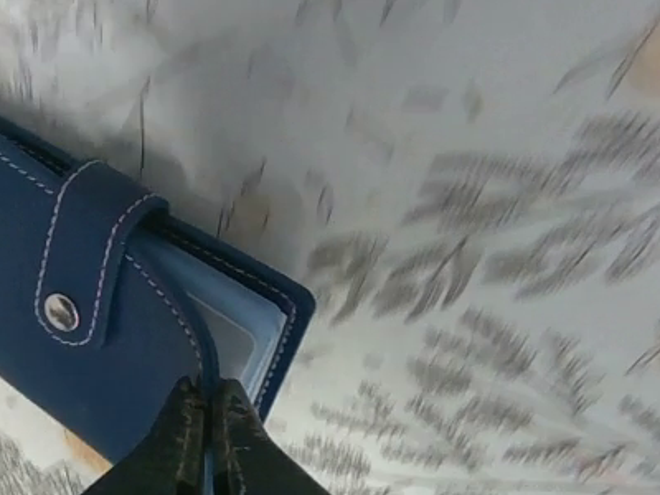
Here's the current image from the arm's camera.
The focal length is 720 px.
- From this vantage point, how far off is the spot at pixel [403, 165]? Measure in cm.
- 15.9 cm
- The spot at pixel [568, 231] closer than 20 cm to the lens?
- Yes
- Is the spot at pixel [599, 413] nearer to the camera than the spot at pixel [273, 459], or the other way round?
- The spot at pixel [273, 459]
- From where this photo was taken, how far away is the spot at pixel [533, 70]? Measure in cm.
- 14.5 cm
